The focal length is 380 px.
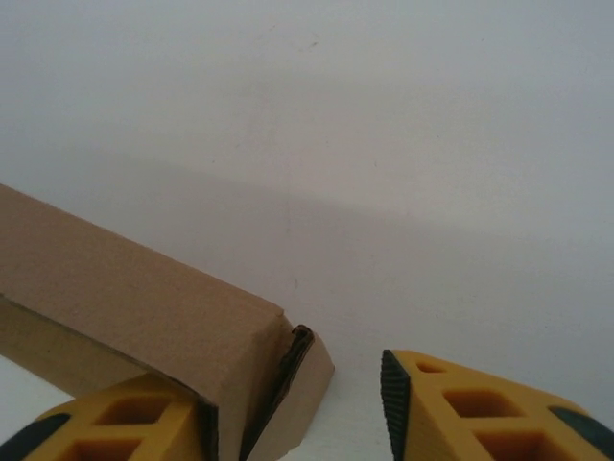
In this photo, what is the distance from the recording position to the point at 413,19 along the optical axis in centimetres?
27.4

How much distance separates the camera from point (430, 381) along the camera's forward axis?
74 mm

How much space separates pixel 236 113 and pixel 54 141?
133mm

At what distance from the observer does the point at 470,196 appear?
0.706 ft

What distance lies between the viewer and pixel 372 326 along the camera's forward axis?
193mm

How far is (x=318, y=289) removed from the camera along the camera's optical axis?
20.3 cm

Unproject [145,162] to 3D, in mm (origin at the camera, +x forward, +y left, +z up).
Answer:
(248, 109, 45)

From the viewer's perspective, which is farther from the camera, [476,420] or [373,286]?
[373,286]

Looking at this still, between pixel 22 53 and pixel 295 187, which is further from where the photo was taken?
pixel 22 53

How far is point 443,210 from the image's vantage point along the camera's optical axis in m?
0.213

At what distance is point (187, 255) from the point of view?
218mm

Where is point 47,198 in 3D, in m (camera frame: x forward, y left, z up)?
(0.245, 0.172, 0.021)

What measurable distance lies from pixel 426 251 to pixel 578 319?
7.9 cm

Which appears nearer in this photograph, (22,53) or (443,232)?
(443,232)

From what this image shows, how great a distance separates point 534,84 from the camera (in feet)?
0.790

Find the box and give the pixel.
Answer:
[125, 288]

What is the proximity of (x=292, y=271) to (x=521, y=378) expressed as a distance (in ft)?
0.408

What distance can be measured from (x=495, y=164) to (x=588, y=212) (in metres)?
0.055
